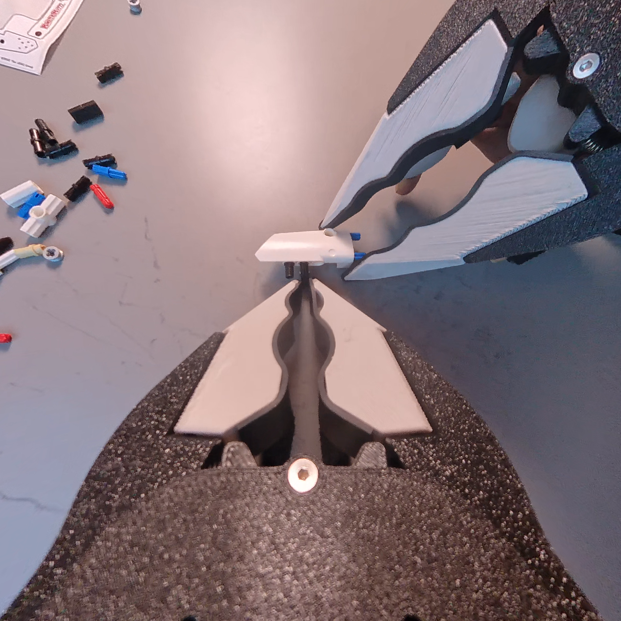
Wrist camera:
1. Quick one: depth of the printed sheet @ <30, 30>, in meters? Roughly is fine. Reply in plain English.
In camera coordinates, the printed sheet @ <30, 30> has a depth of 0.16 meters.
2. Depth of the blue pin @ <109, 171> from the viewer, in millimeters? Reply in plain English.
From the viewpoint of this photo, the blue pin @ <109, 171> is 150 millimeters away.
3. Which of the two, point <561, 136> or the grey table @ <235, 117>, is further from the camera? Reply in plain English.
Checking point <561, 136> against the grey table @ <235, 117>, the farther from the camera turns out to be the grey table @ <235, 117>.
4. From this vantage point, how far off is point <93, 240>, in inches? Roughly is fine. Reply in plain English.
From where the picture was taken, point <93, 240> is about 6 inches away.
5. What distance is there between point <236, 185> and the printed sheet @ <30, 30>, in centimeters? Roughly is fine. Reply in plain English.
The Euclidean distance from point <236, 185> to the printed sheet @ <30, 30> measures 16 centimeters.
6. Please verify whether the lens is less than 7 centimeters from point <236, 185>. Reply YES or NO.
NO
